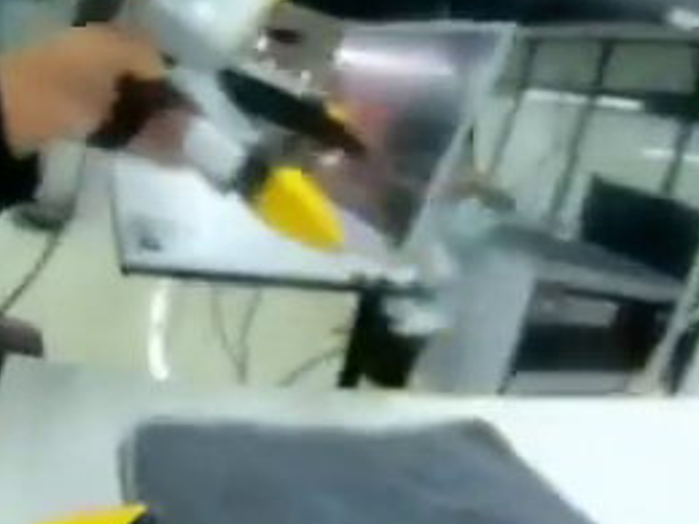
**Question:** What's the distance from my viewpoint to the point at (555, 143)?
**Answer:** Close to 4.482m.

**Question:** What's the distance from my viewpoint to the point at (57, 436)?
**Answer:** Close to 0.356m.

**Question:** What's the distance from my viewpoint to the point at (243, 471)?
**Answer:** Close to 0.392m.

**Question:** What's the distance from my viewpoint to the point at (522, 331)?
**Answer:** Close to 2.276m.

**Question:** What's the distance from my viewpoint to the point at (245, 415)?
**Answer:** Close to 0.468m.

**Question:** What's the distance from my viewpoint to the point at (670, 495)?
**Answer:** Close to 0.471m.

